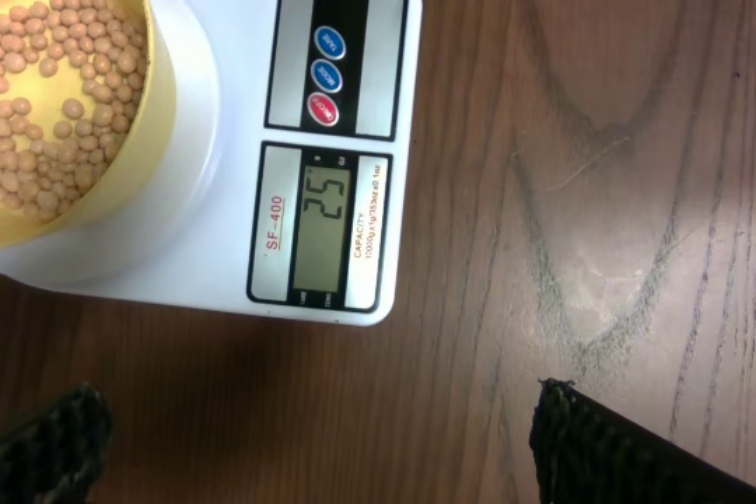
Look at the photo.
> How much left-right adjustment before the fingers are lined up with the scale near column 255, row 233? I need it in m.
left by 0.029
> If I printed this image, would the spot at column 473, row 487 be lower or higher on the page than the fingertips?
lower
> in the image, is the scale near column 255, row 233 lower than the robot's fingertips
no
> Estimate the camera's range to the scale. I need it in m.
0.195
